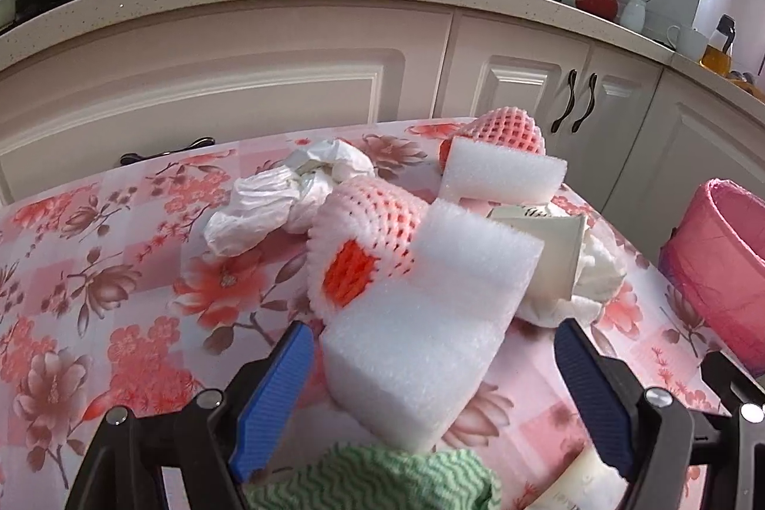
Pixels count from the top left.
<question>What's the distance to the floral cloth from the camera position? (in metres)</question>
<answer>0.196 meters or so.</answer>
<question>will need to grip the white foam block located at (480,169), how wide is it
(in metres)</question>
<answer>I'd put it at 0.042 meters.</answer>
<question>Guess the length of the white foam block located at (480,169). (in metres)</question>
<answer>Estimated 0.087 meters.</answer>
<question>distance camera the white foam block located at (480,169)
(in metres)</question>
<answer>Somewhere near 0.266 meters.</answer>
